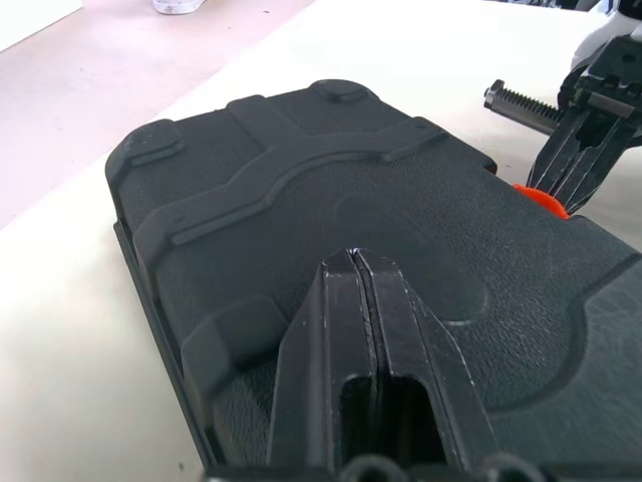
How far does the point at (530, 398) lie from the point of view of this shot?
approximately 9.4 cm

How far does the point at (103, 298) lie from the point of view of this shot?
approximately 17.1 cm

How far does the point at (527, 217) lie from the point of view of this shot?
approximately 14.1 cm

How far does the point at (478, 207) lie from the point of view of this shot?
approximately 14.6 cm

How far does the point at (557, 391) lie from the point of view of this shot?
approximately 9.5 cm

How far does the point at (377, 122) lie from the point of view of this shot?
approximately 18.8 cm

